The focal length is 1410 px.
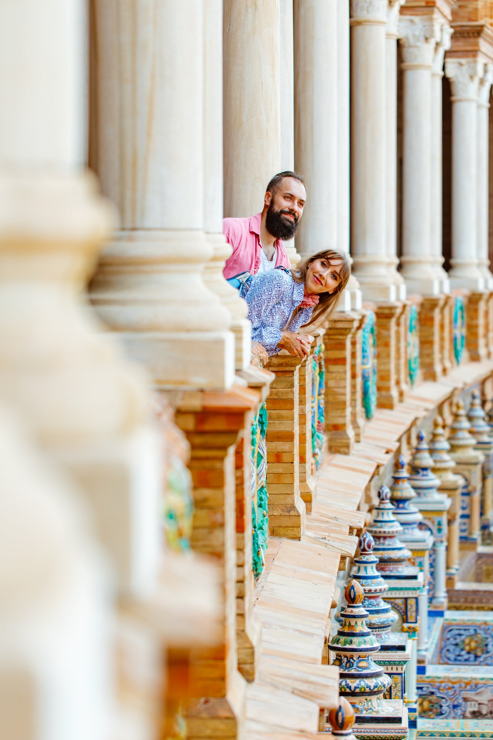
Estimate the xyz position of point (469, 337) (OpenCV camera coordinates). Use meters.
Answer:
(3.19, -0.47, 20.19)

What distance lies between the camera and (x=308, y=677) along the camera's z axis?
5086 millimetres

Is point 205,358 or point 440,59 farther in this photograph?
point 440,59

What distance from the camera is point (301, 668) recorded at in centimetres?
519

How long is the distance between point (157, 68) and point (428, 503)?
10109mm

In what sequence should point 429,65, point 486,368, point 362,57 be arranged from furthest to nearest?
1. point 486,368
2. point 429,65
3. point 362,57

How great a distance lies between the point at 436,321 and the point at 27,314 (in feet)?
48.3

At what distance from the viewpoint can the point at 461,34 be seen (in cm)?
1950

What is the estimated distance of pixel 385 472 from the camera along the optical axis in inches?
508

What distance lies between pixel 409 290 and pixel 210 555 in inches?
500

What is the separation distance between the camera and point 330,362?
35.0ft

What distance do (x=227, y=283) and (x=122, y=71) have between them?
1.09m

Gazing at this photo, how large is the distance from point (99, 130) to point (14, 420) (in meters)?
2.48

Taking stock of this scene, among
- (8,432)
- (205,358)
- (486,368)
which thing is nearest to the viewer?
(8,432)

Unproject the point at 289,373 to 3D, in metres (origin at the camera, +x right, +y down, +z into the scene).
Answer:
(0.22, 0.02, 7.18)

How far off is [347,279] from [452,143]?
51.9 ft

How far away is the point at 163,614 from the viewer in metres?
2.24

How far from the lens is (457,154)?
66.9 feet

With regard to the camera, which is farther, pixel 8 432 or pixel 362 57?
pixel 362 57

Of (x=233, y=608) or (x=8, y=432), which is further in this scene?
(x=233, y=608)

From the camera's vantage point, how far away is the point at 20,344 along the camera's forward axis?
2184mm

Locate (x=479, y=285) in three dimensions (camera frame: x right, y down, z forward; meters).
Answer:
(3.34, -1.20, 20.23)

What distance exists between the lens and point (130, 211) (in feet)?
14.7
